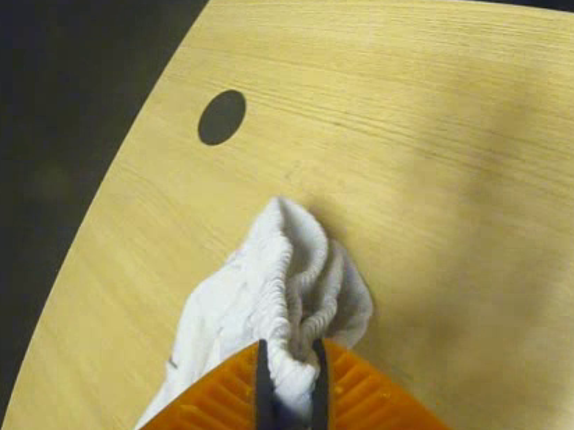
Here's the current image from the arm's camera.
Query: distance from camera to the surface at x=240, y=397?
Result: I'd say 11.1 centimetres.
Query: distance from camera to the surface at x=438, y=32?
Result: I'd say 26.7 centimetres.
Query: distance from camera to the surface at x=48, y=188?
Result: I'd say 42.7 centimetres.
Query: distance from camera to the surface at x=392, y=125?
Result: I'd say 26.5 centimetres.
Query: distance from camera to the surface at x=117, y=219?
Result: I'd say 41.1 centimetres.
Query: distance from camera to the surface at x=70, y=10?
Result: I'd say 35.8 centimetres.
